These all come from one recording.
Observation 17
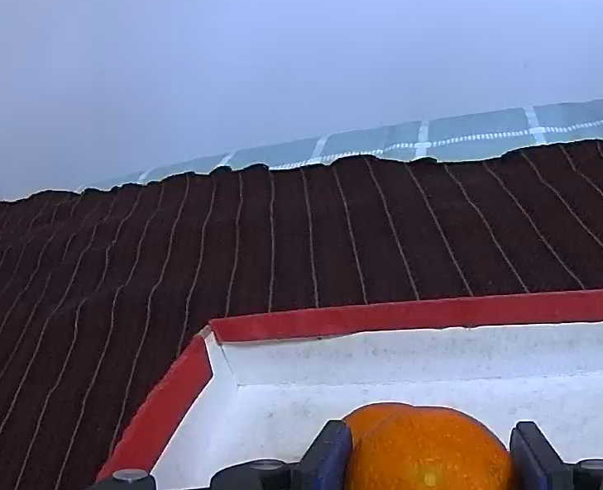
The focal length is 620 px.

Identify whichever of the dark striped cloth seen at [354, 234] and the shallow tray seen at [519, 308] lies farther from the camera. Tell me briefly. I'd go with the dark striped cloth.
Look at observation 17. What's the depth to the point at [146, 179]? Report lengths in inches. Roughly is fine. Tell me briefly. About 23in from the camera.
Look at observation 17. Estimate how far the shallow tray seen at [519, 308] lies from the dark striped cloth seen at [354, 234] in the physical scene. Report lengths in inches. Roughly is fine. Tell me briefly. The distance is about 6in.
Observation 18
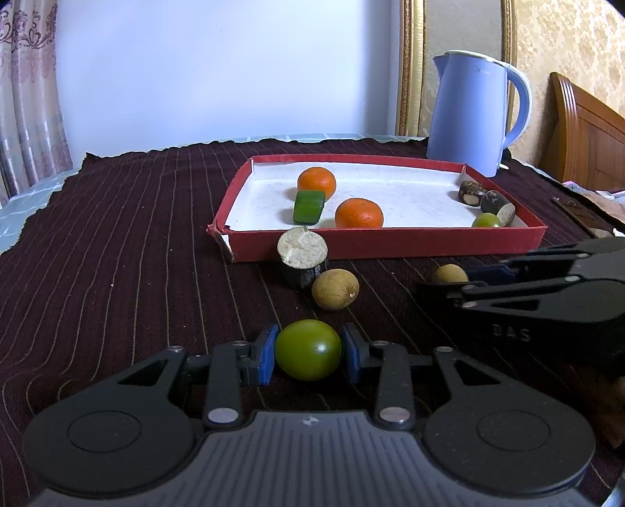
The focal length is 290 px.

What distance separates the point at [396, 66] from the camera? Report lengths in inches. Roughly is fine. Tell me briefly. 28in.
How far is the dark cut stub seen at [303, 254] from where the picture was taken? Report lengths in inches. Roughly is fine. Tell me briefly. Its depth is about 8in.
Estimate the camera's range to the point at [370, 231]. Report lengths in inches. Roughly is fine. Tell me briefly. Approximately 9in.
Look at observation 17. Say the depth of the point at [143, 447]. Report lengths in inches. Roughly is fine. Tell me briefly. About 8in.
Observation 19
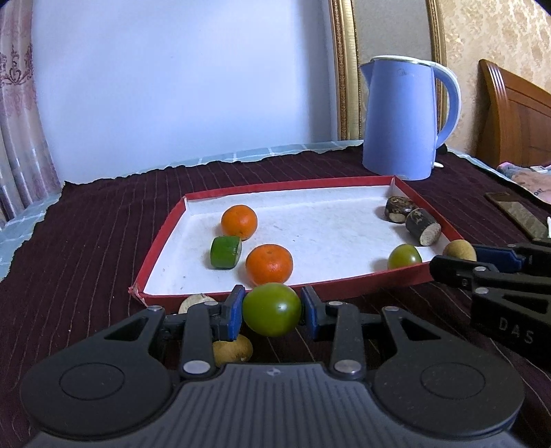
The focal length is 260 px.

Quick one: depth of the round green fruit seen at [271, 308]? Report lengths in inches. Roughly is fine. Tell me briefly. Close to 5in.
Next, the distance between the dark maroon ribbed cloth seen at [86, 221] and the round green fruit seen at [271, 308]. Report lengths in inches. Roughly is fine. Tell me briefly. It's about 18in.
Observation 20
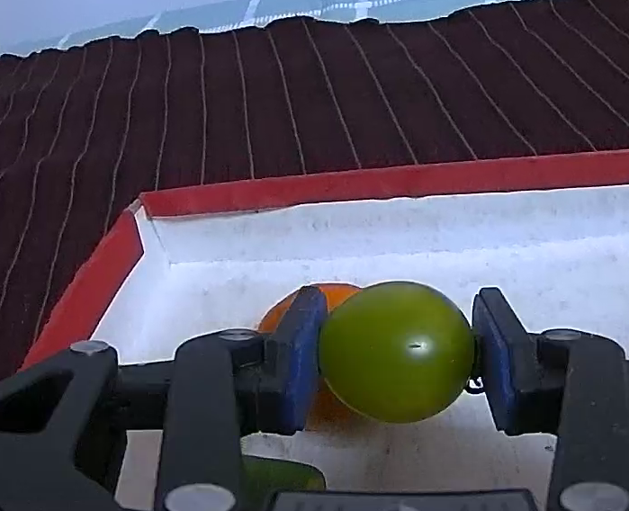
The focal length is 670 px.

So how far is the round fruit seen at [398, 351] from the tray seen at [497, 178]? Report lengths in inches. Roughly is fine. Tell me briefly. About 5in.
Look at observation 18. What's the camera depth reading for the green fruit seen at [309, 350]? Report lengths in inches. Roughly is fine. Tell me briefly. About 5in.
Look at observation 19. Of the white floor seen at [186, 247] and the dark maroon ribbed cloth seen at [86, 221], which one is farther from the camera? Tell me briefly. That would be the dark maroon ribbed cloth.
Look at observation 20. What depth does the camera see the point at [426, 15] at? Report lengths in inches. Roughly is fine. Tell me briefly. About 17in from the camera.
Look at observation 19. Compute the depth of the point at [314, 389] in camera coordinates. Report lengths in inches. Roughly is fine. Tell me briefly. Roughly 2in.
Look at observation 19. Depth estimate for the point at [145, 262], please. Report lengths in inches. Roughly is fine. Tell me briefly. The point at [145, 262] sits about 9in away.
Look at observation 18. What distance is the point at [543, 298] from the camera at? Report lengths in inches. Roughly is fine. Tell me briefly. Roughly 4in.
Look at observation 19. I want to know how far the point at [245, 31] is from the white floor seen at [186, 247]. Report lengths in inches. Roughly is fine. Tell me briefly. Around 30in, point to point.
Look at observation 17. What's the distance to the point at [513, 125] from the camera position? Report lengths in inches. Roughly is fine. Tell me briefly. Depth: 19in.
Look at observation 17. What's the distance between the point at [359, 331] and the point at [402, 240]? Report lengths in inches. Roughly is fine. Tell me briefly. Estimated: 5in.
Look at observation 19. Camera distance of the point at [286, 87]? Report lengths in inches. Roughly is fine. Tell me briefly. The camera is 31in from the point at [286, 87].
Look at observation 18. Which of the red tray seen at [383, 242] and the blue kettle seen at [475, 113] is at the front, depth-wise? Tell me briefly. The closer one is the red tray.
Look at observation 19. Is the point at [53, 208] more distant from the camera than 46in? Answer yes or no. No.
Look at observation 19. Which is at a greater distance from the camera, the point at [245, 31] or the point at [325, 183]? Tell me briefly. The point at [245, 31] is further away.
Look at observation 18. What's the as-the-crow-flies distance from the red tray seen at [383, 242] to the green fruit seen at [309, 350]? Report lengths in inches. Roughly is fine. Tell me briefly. The distance is about 5in.
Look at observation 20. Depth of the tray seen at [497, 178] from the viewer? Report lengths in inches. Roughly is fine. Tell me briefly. Around 9in.
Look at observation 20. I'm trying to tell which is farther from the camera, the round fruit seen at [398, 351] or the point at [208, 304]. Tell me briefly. the point at [208, 304]
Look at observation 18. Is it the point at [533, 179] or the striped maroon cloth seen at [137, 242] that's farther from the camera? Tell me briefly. The point at [533, 179] lies farther out.
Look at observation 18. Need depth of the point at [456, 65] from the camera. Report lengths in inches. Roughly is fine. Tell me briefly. It's 15in away.
